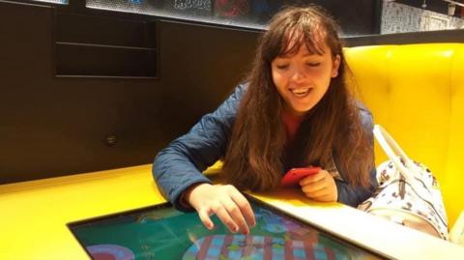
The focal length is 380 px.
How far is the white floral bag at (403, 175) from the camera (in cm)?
78.5
